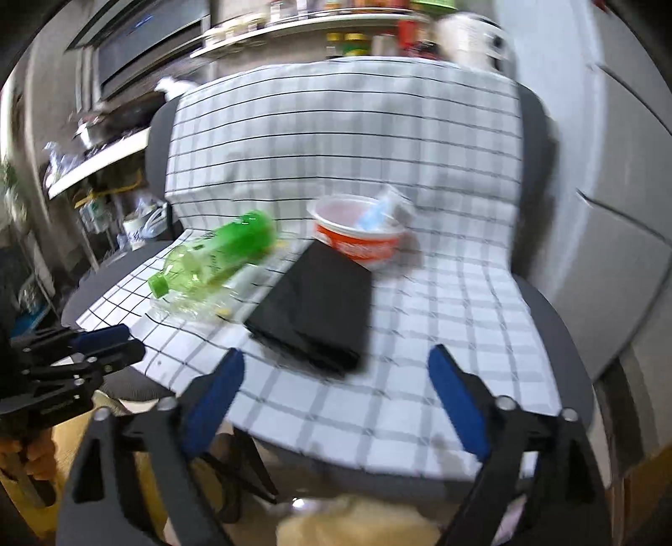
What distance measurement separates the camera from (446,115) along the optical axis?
32.0cm

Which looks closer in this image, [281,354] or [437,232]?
[281,354]

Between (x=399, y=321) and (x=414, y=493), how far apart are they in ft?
0.606

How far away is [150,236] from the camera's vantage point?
878 mm

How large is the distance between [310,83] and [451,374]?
448 millimetres

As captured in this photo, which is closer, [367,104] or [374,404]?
[374,404]

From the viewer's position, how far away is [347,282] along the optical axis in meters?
0.294

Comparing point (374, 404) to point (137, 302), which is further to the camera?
point (137, 302)

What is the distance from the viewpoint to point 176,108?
401 mm

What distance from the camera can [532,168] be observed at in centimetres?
30.4

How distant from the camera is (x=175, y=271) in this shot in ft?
0.932

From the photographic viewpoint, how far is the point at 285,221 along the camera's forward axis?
46.0 cm

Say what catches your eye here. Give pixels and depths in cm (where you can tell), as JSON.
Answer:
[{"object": "grey fridge", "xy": [608, 167]}, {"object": "green plastic bottle", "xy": [219, 251], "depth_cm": 31.4}, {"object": "cluttered counter", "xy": [97, 167]}, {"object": "checked cloth", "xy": [462, 303], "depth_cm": 31.0}, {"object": "red-and-white noodle bowl", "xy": [357, 239], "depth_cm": 31.9}]

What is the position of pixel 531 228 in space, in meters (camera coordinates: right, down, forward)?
(0.473, -0.133, 0.481)

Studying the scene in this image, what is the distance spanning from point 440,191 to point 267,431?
15.69 inches

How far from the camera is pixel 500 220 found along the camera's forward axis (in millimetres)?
359

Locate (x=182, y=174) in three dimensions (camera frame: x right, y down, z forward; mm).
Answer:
(-311, -223, 429)

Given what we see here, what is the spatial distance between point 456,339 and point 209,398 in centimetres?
25.3
